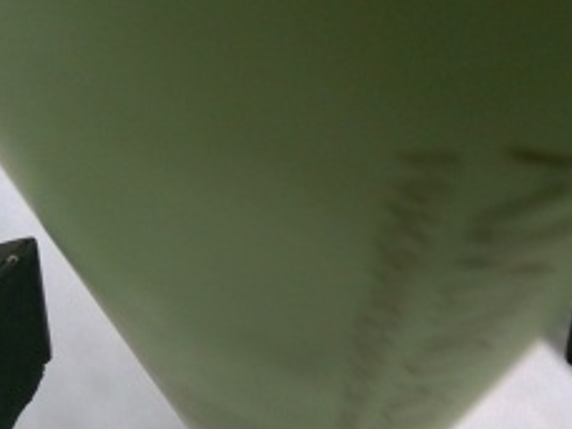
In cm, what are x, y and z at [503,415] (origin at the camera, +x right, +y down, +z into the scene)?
(7.0, 6.5, 17.9)

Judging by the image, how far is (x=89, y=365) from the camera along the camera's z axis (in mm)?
191

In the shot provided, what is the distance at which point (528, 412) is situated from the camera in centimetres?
17.9

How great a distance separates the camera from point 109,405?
0.601 ft

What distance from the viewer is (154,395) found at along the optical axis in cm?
18.5

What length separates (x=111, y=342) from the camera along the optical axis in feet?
0.643

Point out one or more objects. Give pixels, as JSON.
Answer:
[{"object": "green bottle", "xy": [329, 176]}]

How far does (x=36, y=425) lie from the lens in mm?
179

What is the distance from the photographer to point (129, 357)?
0.632ft

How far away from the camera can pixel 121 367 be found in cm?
19.1
